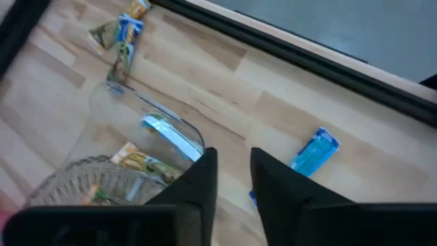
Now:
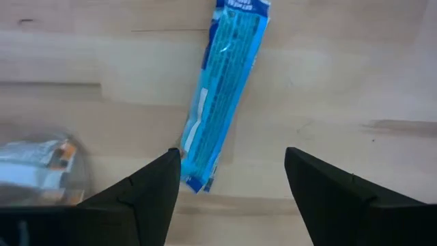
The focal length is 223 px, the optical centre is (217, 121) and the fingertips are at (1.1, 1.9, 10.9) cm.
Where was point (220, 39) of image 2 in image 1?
[312, 146]
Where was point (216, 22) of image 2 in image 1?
[313, 139]
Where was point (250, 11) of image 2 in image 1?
[330, 142]
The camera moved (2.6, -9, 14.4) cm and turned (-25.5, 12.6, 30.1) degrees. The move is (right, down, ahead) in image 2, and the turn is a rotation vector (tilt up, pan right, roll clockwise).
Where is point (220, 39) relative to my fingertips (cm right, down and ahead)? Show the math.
Match in image 1: (312, 146)
Lens distortion: small
Without the rotation = (312, 146) rotated by (25.5, -12.6, -30.1) degrees = (239, 9)
Shift in y = 9 - 39 = -30 px
Pixels from centre = 9 - 121 = -112 px
Depth = (focal length * move down - pixels from centre * move ahead) / shift = (223 * (-9) - (-112) * 14.4) / (-30) = (-2007 - (-1612.8)) / (-30) = -394.2 / (-30) = 13.1 cm
Right of the camera = (x - centre x) * depth / focal length = (220 - 217) * 13.1 / 223 = 0.2 cm
Down from the camera = (y - centre y) * depth / focal length = (39 - 121) * 13.1 / 223 = -4.8 cm
From the fingertips = (right, down, depth) - fingertips = (0.2, -4.8, 13.1) - (1.1, 1.9, 10.9) = (-0.9, -6.7, 2.2) cm
Is that point where the fingertips would close? no
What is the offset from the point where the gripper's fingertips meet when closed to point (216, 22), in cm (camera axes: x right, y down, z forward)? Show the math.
Match in image 1: (313, 139)
Lens distortion: small, but the shift is too small to rely on once the turn is undone
Depth by eye ~ 12.6 cm
Right of the camera = (x - centre x) * depth / focal length = (216 - 217) * 12.6 / 223 = -0.1 cm
Down from the camera = (y - centre y) * depth / focal length = (22 - 121) * 12.6 / 223 = -5.6 cm
From the fingertips = (right, down, depth) - fingertips = (-0.1, -5.6, 12.6) - (1.1, 1.9, 10.9) = (-1.2, -7.5, 1.7) cm
Is that point where the fingertips would close? no
